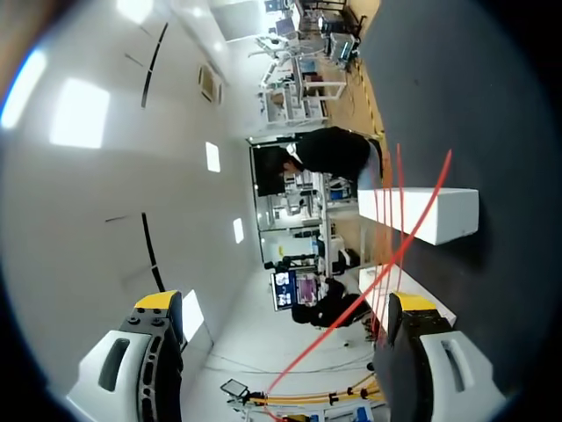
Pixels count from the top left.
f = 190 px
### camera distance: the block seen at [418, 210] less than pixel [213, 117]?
yes

